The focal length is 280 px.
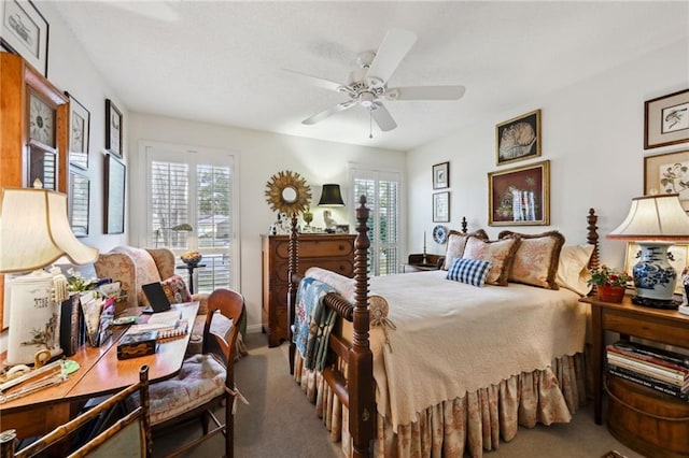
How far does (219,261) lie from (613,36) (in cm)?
415

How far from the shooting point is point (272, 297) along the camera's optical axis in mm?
3301

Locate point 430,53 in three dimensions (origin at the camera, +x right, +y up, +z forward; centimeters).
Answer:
(63, 129, 209)

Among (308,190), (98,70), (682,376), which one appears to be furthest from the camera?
(308,190)

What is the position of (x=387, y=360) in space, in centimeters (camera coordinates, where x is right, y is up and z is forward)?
(21, -66, 144)

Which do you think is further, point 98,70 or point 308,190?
point 308,190

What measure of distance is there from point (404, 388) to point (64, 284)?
159 centimetres

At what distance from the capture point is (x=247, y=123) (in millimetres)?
3498

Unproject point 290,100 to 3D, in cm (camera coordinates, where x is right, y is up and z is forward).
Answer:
(-55, 130, 288)

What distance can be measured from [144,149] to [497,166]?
13.3 feet

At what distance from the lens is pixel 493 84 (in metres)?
2.57

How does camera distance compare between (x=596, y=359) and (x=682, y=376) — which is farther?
(x=596, y=359)

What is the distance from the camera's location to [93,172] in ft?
7.45

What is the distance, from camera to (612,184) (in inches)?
93.0

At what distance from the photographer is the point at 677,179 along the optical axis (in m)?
2.01

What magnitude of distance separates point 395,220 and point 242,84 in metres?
3.06

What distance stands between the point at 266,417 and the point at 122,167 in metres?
2.76

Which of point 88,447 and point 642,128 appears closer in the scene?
point 88,447

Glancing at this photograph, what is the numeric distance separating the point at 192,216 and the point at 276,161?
4.16 ft

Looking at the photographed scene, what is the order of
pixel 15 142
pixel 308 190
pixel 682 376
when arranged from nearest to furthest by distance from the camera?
pixel 15 142
pixel 682 376
pixel 308 190

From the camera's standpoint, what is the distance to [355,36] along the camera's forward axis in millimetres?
1889

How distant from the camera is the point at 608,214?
2.38m

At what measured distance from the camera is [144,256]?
8.70 feet
